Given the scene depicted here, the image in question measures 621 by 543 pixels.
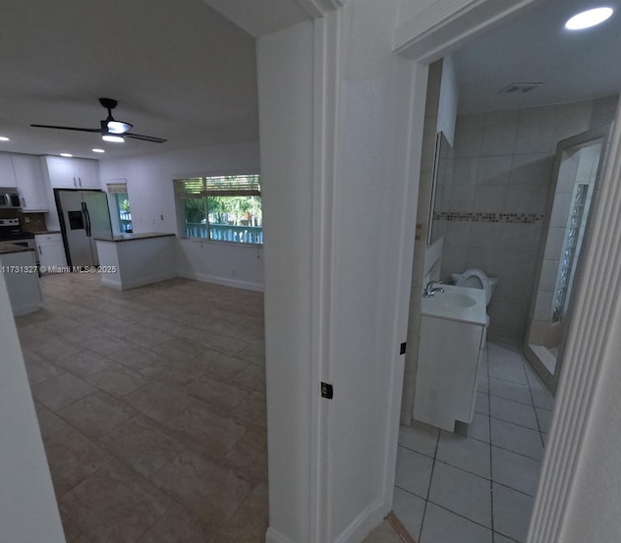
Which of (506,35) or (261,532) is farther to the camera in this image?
(506,35)

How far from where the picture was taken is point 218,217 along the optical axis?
5.45m

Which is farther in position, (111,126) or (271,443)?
(111,126)

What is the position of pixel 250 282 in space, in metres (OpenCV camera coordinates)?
(-1.04, 0.18, 5.27)

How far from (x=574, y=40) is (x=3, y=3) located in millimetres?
3086

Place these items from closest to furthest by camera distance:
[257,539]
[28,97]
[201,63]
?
1. [257,539]
2. [201,63]
3. [28,97]

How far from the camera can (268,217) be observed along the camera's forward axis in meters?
1.05

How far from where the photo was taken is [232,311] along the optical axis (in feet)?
14.0

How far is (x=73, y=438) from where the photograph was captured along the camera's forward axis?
2.02 m

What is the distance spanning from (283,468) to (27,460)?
1051mm

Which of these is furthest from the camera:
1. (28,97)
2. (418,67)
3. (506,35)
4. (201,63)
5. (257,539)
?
(28,97)

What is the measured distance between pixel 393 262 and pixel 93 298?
5077mm

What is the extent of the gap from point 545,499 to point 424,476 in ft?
4.55

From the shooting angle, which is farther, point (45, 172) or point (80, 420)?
point (45, 172)

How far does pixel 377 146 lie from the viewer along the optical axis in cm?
105

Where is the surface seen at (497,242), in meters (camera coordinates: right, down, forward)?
(2.09, -0.33, 3.44)

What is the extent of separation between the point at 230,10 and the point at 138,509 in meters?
2.18

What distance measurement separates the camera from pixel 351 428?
1.23 meters

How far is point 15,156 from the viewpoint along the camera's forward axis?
225 inches

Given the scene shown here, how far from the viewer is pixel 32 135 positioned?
14.2 ft

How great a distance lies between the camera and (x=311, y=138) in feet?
2.94

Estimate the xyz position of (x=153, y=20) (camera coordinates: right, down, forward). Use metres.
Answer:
(-0.85, -1.36, 1.64)

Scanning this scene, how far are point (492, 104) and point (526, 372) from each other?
8.51 feet
